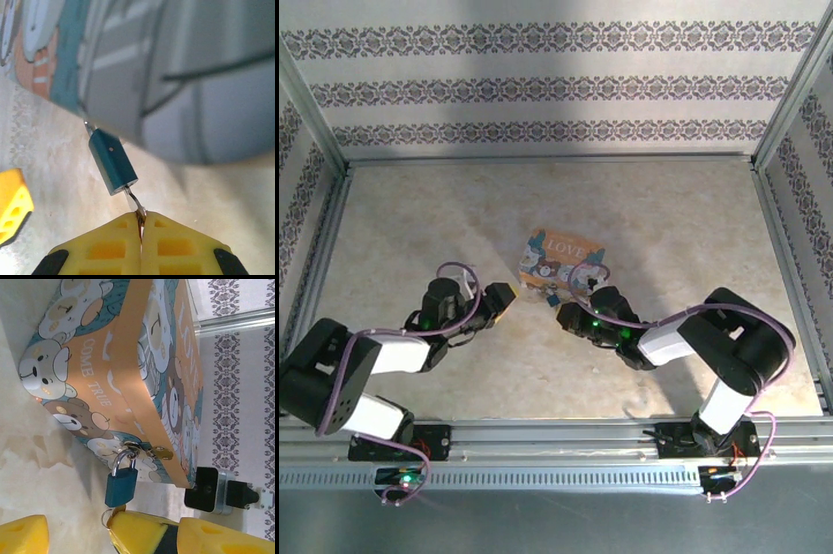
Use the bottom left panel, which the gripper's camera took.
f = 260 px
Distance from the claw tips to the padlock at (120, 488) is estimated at 8.8 centimeters.
